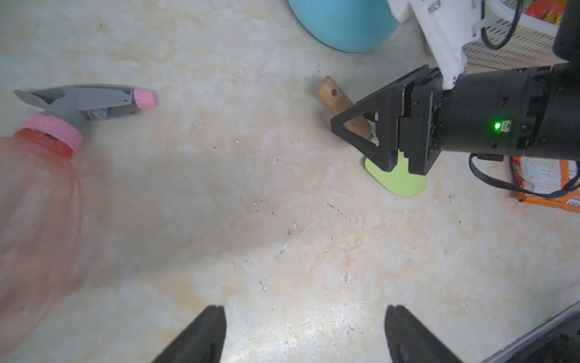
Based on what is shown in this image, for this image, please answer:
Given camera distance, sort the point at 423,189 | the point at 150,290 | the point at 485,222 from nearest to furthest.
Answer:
the point at 150,290
the point at 423,189
the point at 485,222

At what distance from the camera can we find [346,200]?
0.25 meters

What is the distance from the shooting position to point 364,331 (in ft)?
0.73

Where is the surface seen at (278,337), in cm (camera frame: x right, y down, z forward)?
(-1.1, 13.8, 19.9)

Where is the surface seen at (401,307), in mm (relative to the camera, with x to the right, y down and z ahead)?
(46, 48, 84)

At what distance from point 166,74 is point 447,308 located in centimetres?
41.1

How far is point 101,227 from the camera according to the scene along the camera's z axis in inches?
7.09

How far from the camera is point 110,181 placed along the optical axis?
189 mm

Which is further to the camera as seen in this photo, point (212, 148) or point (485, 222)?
point (485, 222)

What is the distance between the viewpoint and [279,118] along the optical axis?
0.804 feet

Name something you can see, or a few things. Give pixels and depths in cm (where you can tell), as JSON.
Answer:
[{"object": "orange snack packet", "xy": [546, 182], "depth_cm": 32.0}, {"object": "pink spray bottle", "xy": [28, 203]}]

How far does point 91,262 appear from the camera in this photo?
0.17 metres

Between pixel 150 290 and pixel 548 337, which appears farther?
pixel 548 337

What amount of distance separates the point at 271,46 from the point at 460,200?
32.7cm

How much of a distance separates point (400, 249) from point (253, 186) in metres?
0.19

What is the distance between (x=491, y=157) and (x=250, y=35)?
10.28 inches

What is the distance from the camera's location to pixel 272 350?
0.20 metres

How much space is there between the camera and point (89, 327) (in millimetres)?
165
